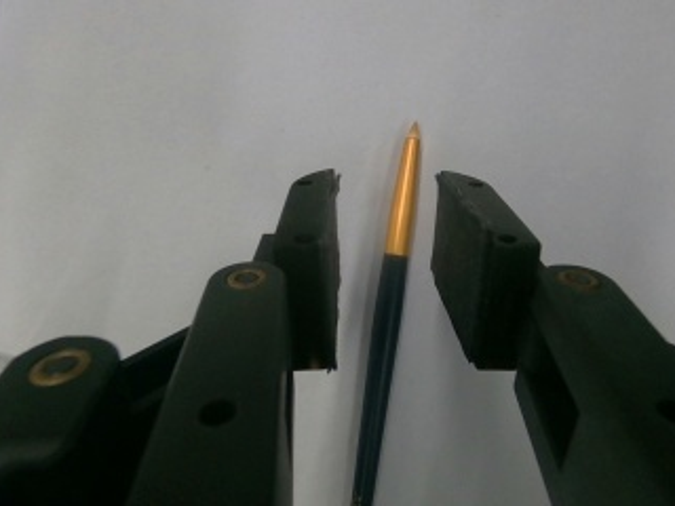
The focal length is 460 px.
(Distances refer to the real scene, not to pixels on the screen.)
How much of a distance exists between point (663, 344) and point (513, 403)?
0.079 meters

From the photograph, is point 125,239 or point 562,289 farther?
point 125,239

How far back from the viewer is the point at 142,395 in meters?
0.069

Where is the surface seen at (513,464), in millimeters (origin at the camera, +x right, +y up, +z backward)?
(53, -64, -135)

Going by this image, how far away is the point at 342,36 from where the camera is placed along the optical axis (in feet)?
0.475

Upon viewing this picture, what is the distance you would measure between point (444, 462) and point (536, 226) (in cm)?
7.7

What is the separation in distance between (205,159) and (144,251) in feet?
0.116

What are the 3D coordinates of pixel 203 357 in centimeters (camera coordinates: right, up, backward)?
(-1.8, -1.4, -6.2)

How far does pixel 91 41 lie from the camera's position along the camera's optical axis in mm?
153

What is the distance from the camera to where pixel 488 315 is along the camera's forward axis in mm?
85

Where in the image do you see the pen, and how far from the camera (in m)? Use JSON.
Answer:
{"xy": [391, 306], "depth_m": 0.136}

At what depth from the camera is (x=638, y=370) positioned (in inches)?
2.31

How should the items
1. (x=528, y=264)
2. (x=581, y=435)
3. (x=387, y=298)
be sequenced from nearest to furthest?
(x=581, y=435), (x=528, y=264), (x=387, y=298)

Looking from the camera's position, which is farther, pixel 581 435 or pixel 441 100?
pixel 441 100

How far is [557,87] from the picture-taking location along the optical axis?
0.138m

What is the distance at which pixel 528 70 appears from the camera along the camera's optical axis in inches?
5.47

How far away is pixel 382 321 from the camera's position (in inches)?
5.38

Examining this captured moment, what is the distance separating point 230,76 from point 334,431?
0.381 feet
